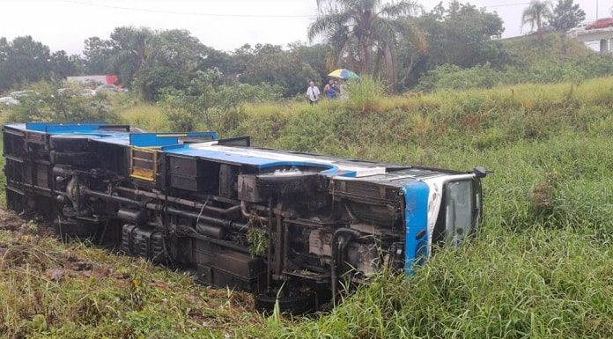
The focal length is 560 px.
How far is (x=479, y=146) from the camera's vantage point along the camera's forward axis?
11.1m

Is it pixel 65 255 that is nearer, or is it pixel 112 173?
pixel 65 255

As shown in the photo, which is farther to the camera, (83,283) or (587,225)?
(587,225)

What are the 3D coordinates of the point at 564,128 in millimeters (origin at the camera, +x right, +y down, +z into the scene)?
(5055, -810, 10891)

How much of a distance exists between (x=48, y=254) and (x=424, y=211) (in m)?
3.87

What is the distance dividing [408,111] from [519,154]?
3986 mm

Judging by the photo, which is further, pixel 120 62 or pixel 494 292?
pixel 120 62

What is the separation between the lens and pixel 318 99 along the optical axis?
17.0m

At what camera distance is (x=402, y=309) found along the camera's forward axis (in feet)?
14.2

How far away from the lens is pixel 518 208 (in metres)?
6.77

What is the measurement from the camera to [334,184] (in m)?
5.27

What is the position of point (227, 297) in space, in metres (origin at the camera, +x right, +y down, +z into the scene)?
(-0.83, 1.34, 5.85)

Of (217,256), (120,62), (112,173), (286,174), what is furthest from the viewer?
(120,62)

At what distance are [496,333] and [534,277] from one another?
0.70 meters

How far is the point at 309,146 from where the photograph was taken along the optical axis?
42.9 feet

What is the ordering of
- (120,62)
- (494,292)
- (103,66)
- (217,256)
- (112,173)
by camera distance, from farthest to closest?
(103,66) → (120,62) → (112,173) → (217,256) → (494,292)

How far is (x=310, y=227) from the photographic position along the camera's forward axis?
18.0 ft

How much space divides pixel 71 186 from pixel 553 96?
972 centimetres

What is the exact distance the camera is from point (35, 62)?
52.2 metres

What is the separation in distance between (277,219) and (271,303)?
0.82m

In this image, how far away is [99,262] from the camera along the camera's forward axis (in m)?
6.86

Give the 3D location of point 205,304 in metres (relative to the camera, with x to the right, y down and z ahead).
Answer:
(-0.96, 1.28, 5.29)

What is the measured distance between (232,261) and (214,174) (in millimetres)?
1077
